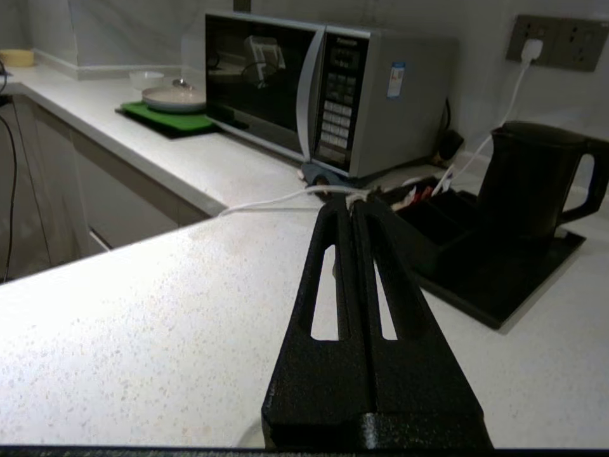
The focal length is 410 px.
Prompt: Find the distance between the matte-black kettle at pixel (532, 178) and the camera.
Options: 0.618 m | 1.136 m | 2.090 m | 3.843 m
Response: 0.618 m

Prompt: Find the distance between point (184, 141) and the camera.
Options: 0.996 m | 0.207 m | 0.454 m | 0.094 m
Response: 0.996 m

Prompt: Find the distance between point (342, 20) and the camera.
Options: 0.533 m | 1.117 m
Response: 1.117 m

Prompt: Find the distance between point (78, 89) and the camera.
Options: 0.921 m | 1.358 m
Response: 1.358 m

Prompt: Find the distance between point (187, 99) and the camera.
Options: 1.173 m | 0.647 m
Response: 1.173 m

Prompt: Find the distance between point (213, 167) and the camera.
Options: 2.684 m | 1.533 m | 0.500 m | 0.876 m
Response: 0.876 m

